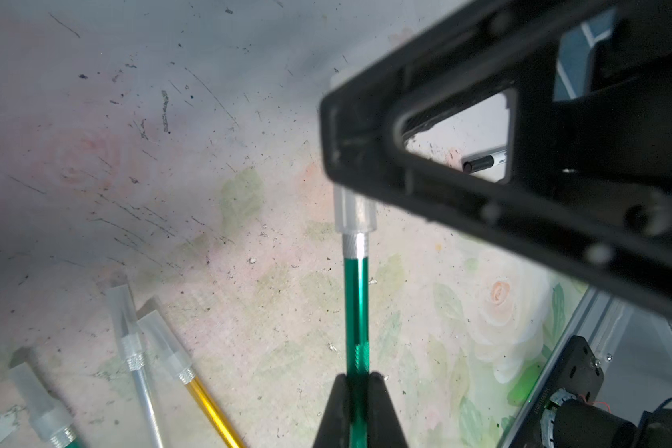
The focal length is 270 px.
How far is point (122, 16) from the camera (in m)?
0.17
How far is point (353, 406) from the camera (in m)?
0.08
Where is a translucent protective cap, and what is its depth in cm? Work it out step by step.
Position in the image: (173, 355)
Edges: (146, 314), (183, 371)
Size in the image = sqrt((183 - 146)^2 + (371 - 314)^2) = 68 px
Real size: about 4.0 cm
Depth = focal length * real size / size in the image = 270 * 4.0 / 68 = 15.9 cm
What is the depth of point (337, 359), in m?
0.21
